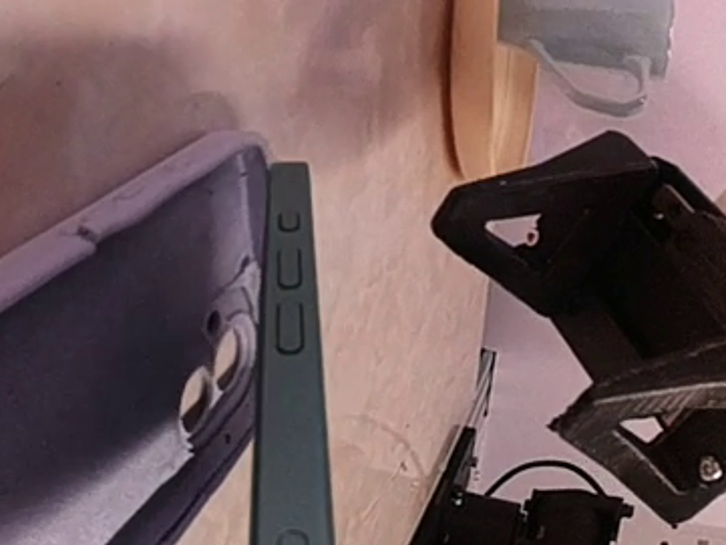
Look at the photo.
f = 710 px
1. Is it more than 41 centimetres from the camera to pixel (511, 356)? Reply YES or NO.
YES
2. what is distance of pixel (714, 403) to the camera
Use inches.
6.0
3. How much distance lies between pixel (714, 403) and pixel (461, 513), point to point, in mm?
408
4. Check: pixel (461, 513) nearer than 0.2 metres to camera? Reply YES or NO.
NO
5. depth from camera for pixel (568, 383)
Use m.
0.724
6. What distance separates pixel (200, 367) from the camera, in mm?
161
